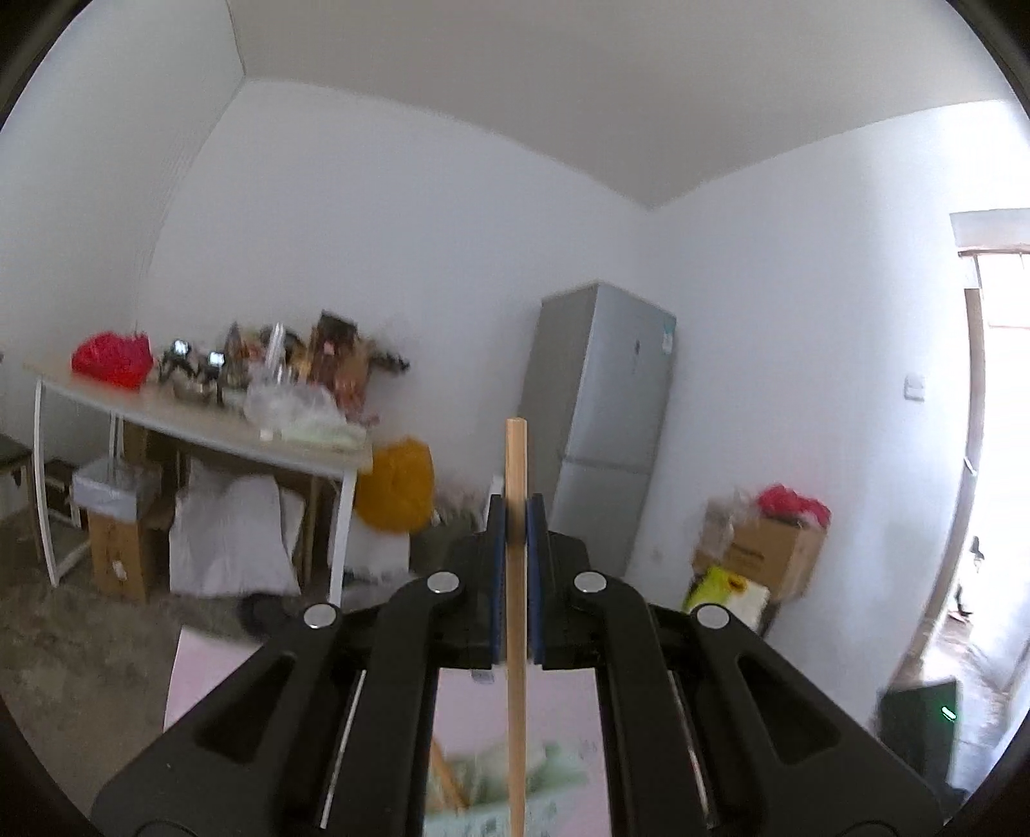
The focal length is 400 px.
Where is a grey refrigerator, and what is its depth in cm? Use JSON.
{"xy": [605, 418], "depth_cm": 195.7}
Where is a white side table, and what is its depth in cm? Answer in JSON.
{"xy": [213, 432], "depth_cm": 72.7}
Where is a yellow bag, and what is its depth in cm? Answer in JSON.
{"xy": [393, 482], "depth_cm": 166.0}
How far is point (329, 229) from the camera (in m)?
1.901
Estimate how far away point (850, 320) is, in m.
1.248
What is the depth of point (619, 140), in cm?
207.6
